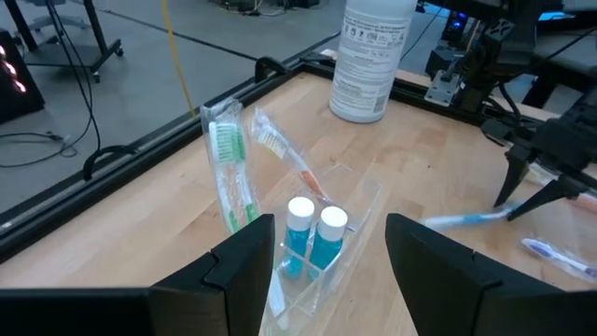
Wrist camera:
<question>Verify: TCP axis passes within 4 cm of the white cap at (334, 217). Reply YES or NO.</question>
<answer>NO</answer>
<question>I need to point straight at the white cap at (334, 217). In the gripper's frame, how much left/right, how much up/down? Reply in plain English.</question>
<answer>It's 1.6 cm to the right and 6.2 cm down in the gripper's frame.</answer>
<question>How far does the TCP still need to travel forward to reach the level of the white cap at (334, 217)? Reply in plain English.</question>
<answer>11.8 cm along the approach axis.</answer>
